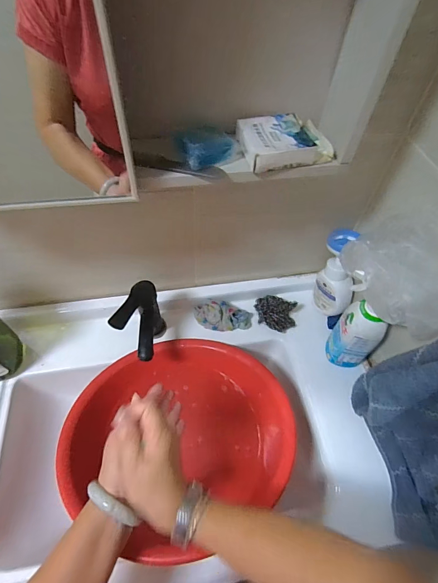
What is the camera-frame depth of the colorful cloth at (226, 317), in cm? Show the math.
Edges: (192, 311), (252, 317)
Real size across the view ≈ 12.5 cm
Size in pixels = √((252 − 192)² + (317 − 311)²) = 60 px
Focal length ≈ 330 px
Distance = focal length × real size ÷ size in pixels = 330 × 12.5 ÷ 60 = 68.8 cm
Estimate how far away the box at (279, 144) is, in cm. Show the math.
Edges: (242, 152), (327, 139)
Real size across the view ≈ 10.5 cm
Size in pixels = √((327 − 242)² + (152 − 139)²) = 86 px
Distance = focal length × real size ÷ size in pixels = 330 × 10.5 ÷ 86 = 40.3 cm
